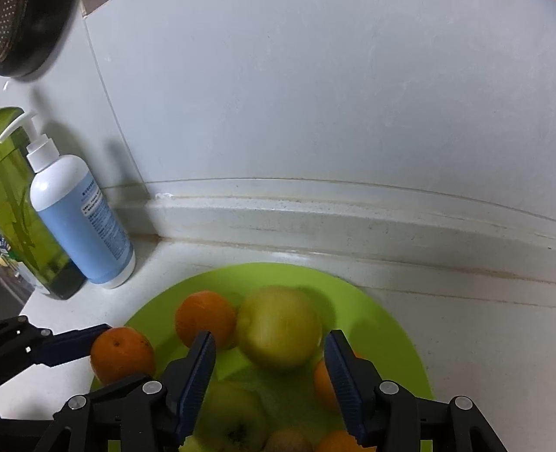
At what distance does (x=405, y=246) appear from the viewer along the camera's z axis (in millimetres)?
199

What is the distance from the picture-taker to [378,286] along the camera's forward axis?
0.195 meters

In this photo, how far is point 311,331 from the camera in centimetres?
13.7

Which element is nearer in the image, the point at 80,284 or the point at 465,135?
the point at 465,135

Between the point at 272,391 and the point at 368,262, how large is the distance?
0.129 m

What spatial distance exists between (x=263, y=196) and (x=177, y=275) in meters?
0.106

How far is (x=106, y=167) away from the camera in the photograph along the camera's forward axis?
0.243m

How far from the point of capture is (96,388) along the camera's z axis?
0.128 metres

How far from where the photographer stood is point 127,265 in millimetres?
228

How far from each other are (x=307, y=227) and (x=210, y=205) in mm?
86

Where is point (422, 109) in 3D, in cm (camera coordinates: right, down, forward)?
(9.2, -7.8, 14.2)

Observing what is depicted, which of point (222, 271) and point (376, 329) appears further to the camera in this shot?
point (222, 271)

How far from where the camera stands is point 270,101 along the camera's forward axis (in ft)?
0.553

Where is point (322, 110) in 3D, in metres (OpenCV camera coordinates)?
(0.029, -0.077, 0.165)

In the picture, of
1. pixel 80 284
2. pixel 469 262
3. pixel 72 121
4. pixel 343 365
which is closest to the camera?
pixel 343 365

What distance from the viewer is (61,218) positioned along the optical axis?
0.163 meters

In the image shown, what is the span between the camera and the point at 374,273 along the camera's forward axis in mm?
206

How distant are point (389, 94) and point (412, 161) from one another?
5.1 centimetres

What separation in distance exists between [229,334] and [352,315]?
7.9 cm

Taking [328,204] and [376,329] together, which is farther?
[328,204]

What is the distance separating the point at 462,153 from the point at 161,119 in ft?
0.749

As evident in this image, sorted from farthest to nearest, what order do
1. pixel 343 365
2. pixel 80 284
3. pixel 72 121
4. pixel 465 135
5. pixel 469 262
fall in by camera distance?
1. pixel 80 284
2. pixel 72 121
3. pixel 469 262
4. pixel 465 135
5. pixel 343 365

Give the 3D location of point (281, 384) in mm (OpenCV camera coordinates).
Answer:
(3, 96, 142)
